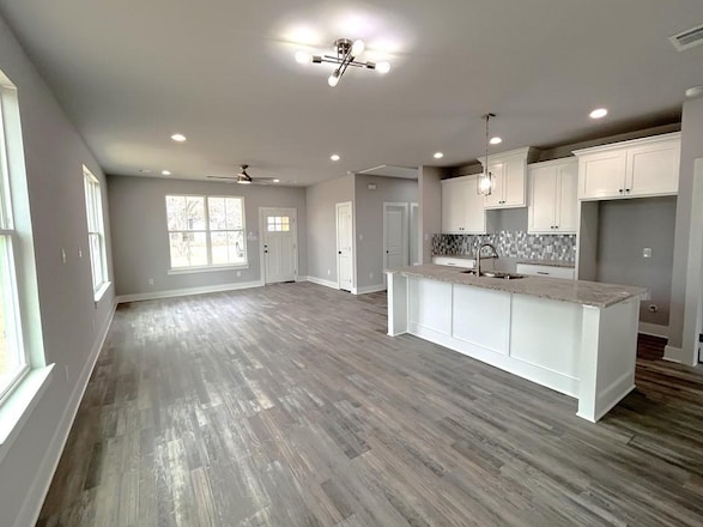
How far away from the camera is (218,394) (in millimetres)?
2955

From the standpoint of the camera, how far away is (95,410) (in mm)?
2711

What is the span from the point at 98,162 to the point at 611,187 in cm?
752

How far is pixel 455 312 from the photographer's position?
12.7 feet

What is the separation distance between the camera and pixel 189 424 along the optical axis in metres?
2.50

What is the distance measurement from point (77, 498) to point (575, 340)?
3.62 meters

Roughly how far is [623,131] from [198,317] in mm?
6772

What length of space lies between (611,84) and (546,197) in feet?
7.43

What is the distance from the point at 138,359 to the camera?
3.77 metres

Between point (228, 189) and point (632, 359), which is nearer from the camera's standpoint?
point (632, 359)

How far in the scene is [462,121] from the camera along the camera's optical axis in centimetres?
369

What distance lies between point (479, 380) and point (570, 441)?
94cm

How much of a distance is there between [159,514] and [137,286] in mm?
6392

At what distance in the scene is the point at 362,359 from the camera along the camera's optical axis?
3664 millimetres

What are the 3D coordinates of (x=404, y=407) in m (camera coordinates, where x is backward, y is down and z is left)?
(-2.69, 1.18, -0.43)

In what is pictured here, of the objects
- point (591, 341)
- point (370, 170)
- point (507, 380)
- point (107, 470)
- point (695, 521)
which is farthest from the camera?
point (370, 170)

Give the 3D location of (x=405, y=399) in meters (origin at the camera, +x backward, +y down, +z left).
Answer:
(-2.82, 1.16, -0.46)

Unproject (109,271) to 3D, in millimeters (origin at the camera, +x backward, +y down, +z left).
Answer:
(-5875, 138, 4413)

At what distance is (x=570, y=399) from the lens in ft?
9.17

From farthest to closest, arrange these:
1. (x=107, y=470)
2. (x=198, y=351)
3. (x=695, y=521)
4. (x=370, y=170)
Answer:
1. (x=370, y=170)
2. (x=198, y=351)
3. (x=107, y=470)
4. (x=695, y=521)

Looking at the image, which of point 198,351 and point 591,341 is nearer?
point 591,341

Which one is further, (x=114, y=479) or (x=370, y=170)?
(x=370, y=170)

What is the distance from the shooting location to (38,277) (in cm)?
203
